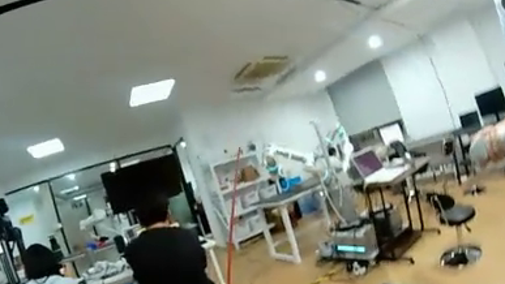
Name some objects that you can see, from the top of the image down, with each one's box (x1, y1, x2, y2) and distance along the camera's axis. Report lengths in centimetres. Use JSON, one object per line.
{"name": "computer monitor", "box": [352, 150, 384, 178], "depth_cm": 215.9}
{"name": "laptop", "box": [352, 150, 406, 182], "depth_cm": 215.9}
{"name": "black television", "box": [100, 154, 183, 214], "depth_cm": 203.7}
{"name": "black stool", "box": [428, 194, 482, 268], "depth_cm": 150.8}

